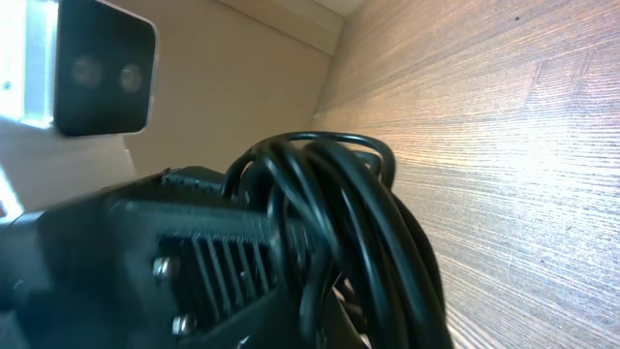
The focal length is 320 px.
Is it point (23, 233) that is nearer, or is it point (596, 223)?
point (23, 233)

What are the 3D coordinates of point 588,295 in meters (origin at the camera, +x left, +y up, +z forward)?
(-0.168, -0.073, 0.186)

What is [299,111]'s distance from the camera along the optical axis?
835 millimetres

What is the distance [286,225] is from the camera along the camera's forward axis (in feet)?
0.308

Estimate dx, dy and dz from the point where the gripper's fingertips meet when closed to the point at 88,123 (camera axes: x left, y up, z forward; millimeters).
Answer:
(69, 51, 3)

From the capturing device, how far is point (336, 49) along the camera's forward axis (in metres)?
0.831

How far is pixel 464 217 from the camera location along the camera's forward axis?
28.6 centimetres

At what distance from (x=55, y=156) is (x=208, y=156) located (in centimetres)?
71.1

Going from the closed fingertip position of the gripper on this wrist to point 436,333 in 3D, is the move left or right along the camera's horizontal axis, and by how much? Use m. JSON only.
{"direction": "right", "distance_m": 0.028}

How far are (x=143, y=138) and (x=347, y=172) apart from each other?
0.792 m

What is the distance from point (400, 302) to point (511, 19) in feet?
1.129

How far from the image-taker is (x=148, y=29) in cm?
11.4

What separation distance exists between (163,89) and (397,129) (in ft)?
1.927

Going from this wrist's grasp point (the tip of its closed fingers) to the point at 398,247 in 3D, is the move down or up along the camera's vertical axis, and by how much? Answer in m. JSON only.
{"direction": "up", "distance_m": 0.018}

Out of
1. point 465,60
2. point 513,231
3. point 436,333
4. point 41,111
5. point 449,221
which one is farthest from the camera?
point 465,60

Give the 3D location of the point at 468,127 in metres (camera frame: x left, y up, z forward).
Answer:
(-0.163, 0.047, 0.315)

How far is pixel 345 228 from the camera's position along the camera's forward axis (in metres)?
0.077

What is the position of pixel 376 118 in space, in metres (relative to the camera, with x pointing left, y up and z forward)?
(-0.112, 0.089, 0.506)

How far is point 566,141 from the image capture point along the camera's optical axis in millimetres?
223

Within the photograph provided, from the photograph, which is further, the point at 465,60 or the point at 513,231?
the point at 465,60

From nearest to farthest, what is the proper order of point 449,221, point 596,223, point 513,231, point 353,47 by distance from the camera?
1. point 596,223
2. point 513,231
3. point 449,221
4. point 353,47

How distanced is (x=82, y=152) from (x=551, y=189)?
0.278 metres

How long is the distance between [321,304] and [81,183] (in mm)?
90

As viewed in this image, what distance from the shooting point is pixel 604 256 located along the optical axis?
0.604 feet

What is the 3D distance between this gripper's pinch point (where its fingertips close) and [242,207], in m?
0.031

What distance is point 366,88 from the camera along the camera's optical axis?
0.575 metres

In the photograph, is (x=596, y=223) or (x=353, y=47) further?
(x=353, y=47)
